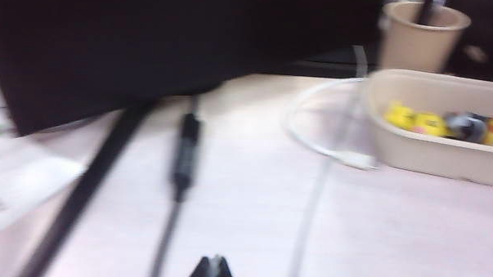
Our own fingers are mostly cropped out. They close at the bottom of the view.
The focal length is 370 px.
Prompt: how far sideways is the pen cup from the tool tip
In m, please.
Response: 0.16 right

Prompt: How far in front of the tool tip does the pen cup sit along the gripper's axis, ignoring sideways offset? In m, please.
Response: 0.29

